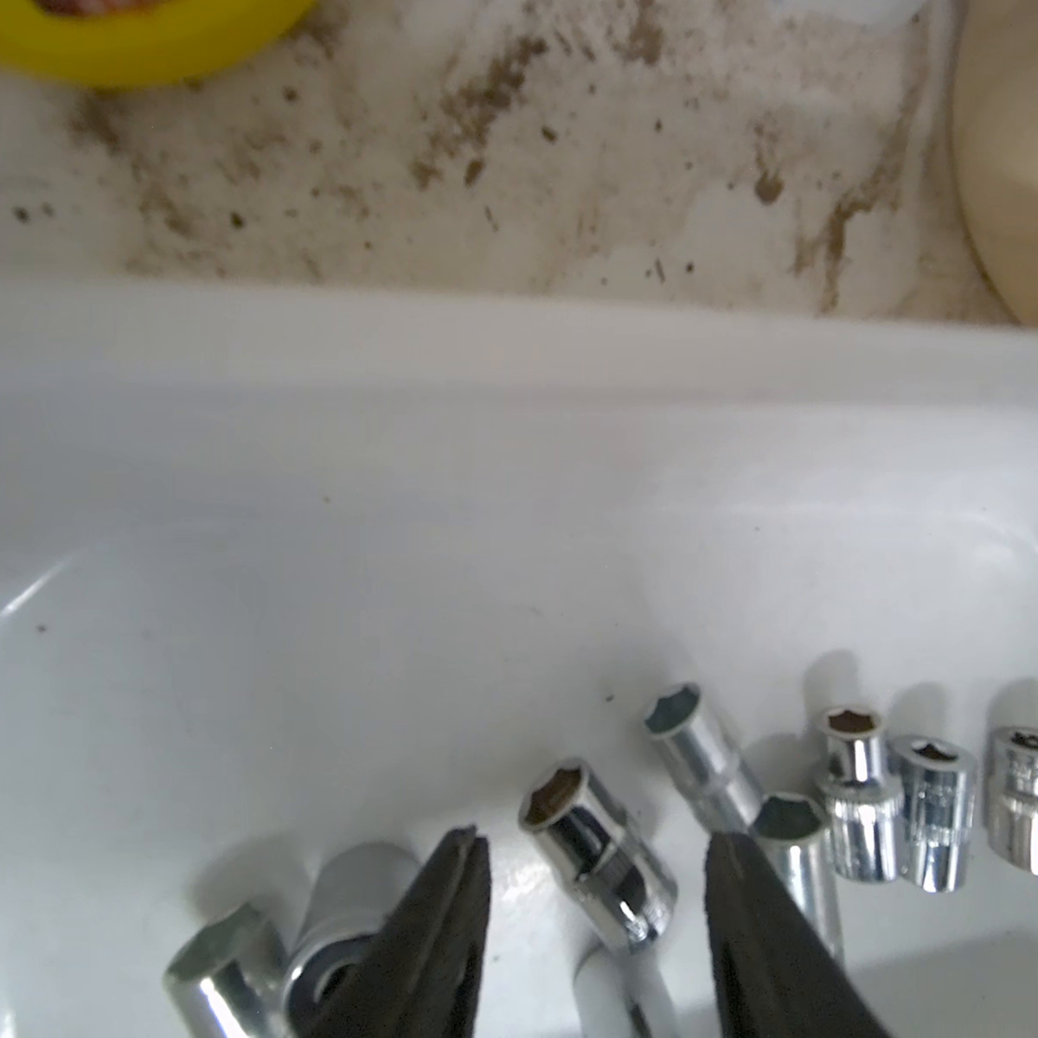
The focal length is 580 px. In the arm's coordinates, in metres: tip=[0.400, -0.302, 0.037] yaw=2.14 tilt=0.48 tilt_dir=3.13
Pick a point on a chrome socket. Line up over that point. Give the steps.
Chrome socket: pixel (597, 859)
Going straight down, the gripper lands at: (583, 831)
Offset right in the image ~ 0.003 m
Offset up in the image ~ -0.005 m
Image right, in the arm's axes = (cos(yaw), sin(yaw)) = (cos(2.14), sin(2.14)) = (-0.539, 0.842)
Image up, in the arm's axes = (-sin(yaw), cos(yaw)) = (-0.842, -0.539)
Move = offset right * image right + offset up * image up = 0.003 * (-0.539, 0.842) + (-0.005) * (-0.842, -0.539) = (0.003, 0.005) m
Target = tip + move = (0.400, -0.302) + (0.003, 0.005) = (0.403, -0.297) m
Distance to move = sqrt(0.003**2 + 0.005**2) = 0.006 m
Lined up before the move (within 0.02 m)? 0.006 < 0.02, so yes
